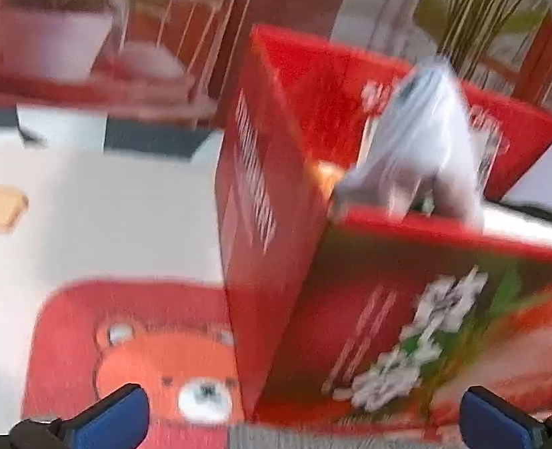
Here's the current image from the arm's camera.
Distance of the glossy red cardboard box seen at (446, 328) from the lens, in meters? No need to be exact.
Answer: Roughly 0.19 m from the viewpoint.
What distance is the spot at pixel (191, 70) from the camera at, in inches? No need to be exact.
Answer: It's 22 in away.
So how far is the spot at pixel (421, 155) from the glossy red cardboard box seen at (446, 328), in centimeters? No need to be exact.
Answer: Best guess: 7 cm.
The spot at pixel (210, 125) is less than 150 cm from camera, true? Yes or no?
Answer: Yes.
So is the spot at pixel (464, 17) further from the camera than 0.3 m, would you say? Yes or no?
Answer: Yes.
